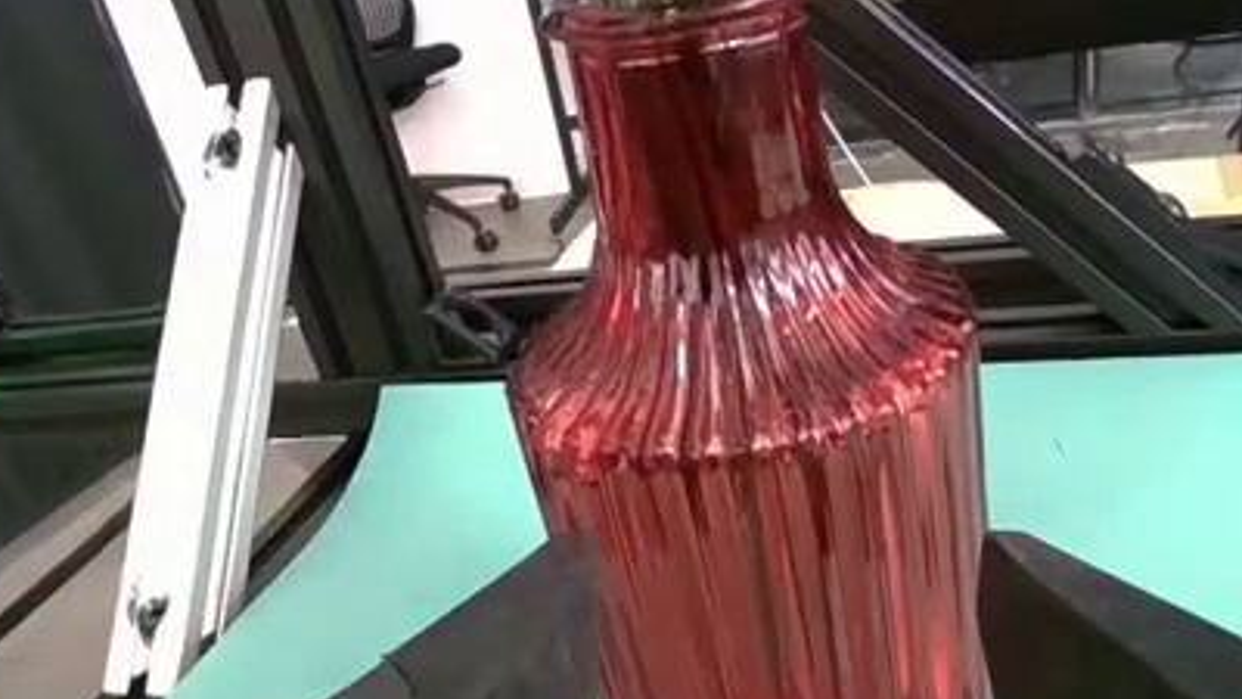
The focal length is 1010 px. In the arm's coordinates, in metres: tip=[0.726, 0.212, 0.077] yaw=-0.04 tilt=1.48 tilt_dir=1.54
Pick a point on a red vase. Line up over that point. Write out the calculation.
Red vase: at (743, 386)
Going straight down, the gripper lands at: (814, 572)
Gap right in the picture ≈ -0.004 m
Gap up in the picture ≈ 0.007 m
Picture right, in the arm's axes = (cos(yaw), sin(yaw)) = (cos(-0.04), sin(-0.04)) = (0.999, -0.040)
Picture up, in the arm's axes = (-sin(yaw), cos(yaw)) = (0.040, 0.999)
Move = gap right · picture right + gap up · picture up = -0.004 · (0.999, -0.040) + 0.007 · (0.040, 0.999) = (-0.004, 0.007) m
Goal = tip + move = (0.726, 0.212) + (-0.004, 0.007) = (0.722, 0.219) m
Length of the move = √((-0.004)² + 0.007²) = 0.008 m
Lined up to begin with (within 0.02 m)? 0.008 < 0.02, so yes
